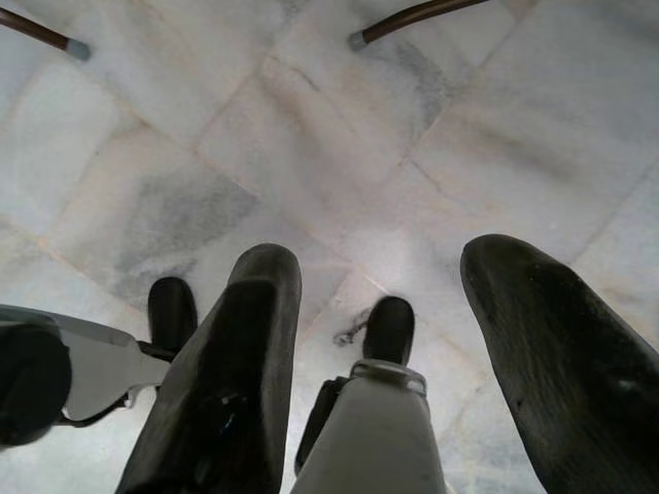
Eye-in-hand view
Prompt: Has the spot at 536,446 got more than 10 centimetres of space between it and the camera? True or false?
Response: False.

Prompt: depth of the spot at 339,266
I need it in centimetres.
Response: 64.6

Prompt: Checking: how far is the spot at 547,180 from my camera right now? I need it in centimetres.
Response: 65.9

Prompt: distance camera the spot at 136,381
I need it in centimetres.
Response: 42.5

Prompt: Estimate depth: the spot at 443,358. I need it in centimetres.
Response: 64.0

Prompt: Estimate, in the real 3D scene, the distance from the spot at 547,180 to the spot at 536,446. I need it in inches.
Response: 26.8

